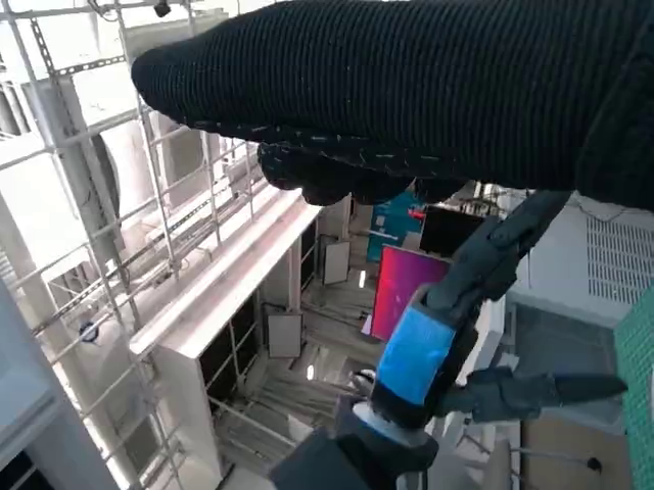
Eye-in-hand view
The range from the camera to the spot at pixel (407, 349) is 228 mm.
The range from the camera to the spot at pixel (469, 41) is 68 mm.
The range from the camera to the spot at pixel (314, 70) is 75 mm.
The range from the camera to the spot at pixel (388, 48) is 72 mm.
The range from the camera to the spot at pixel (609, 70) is 61 mm.
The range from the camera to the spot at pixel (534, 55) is 65 mm.
